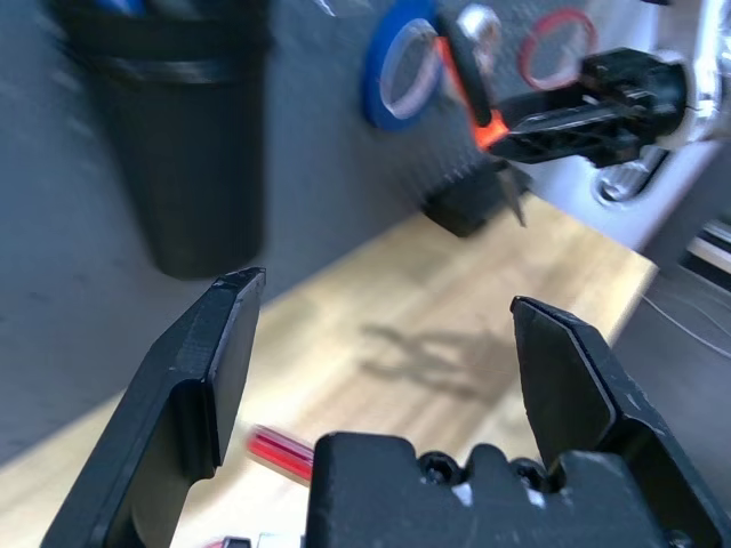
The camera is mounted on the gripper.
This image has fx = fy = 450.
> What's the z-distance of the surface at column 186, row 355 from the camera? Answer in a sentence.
Relative to the camera, the surface at column 186, row 355 sits at a depth of 8.4 cm.
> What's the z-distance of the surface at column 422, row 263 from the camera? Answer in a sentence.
Relative to the camera, the surface at column 422, row 263 sits at a depth of 56.3 cm.
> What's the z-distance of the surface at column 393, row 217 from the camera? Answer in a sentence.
Relative to the camera, the surface at column 393, row 217 sits at a depth of 57.1 cm.
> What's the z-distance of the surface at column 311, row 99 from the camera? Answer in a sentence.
Relative to the camera, the surface at column 311, row 99 sits at a depth of 35.1 cm.
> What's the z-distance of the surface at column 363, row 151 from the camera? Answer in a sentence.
Relative to the camera, the surface at column 363, row 151 sits at a depth of 44.3 cm.
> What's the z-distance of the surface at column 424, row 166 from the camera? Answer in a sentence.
Relative to the camera, the surface at column 424, row 166 sits at a depth of 56.1 cm.
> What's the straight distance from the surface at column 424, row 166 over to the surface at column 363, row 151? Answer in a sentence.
The distance from the surface at column 424, row 166 to the surface at column 363, row 151 is 14.1 cm.
